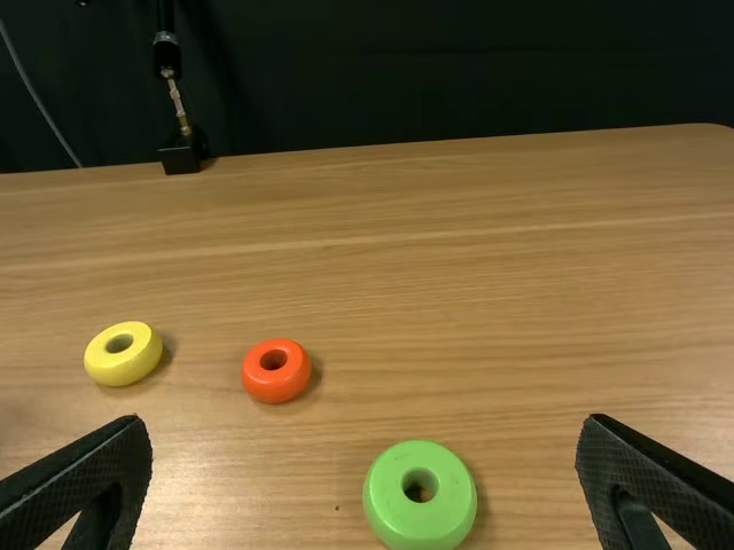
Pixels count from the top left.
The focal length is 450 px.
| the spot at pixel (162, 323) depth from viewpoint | 34.4 centimeters |
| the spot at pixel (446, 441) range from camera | 24.7 centimeters |
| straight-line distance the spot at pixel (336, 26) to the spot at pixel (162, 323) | 47.5 centimeters |
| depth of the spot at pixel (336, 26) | 60.4 centimeters |
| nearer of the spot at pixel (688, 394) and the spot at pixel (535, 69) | the spot at pixel (688, 394) |
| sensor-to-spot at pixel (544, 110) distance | 64.6 centimeters |
